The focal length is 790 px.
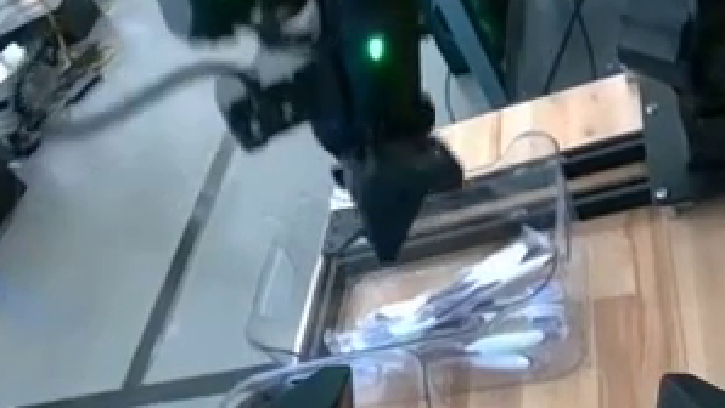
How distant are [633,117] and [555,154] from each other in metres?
0.08

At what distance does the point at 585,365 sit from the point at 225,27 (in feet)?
1.16

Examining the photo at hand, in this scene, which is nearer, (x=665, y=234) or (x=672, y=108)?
(x=665, y=234)

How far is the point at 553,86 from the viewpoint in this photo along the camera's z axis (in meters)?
2.09

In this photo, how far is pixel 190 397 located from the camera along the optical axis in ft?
6.99

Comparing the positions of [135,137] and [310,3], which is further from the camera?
[135,137]

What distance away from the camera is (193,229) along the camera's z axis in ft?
8.98

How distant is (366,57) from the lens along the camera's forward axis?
0.41 meters

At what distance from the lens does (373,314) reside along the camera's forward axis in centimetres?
69.6

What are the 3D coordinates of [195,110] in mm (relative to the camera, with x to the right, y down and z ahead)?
(-673, -376, 3370)

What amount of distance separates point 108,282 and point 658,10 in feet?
8.20

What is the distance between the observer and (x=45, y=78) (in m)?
4.22

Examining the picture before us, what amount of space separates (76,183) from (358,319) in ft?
9.84

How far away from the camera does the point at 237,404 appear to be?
25.86 inches

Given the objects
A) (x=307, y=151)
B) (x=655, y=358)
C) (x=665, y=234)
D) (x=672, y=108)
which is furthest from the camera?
(x=307, y=151)

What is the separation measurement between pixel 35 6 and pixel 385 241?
4.59 m

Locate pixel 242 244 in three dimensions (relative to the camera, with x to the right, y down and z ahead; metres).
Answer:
(-0.371, 0.130, 2.521)

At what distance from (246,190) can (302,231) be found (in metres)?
2.02

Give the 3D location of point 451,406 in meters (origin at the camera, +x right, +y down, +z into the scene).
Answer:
(0.070, 0.159, 0.602)

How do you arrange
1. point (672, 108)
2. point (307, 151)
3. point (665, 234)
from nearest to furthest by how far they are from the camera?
1. point (665, 234)
2. point (672, 108)
3. point (307, 151)

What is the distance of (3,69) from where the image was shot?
4211 millimetres

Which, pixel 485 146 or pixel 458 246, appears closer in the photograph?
pixel 458 246

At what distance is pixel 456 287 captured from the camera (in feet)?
2.14
